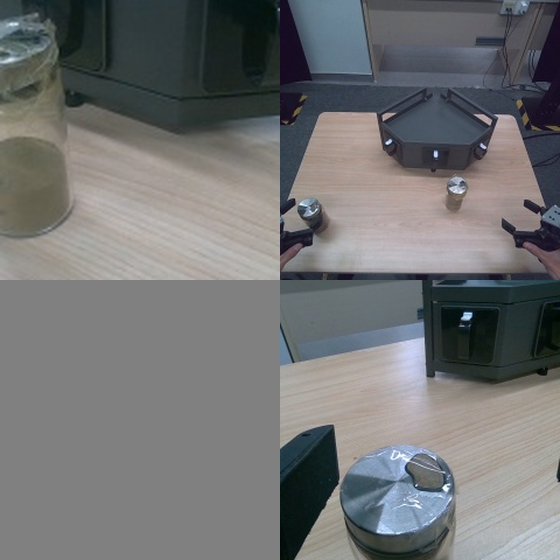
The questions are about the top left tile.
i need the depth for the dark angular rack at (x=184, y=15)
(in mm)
282 millimetres.
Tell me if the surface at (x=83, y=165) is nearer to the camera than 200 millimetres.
No.
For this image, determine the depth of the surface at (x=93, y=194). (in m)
0.279 metres.
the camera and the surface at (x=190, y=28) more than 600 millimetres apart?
No.
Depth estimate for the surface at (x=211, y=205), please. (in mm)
271 millimetres.
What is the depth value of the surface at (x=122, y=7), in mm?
303 millimetres.
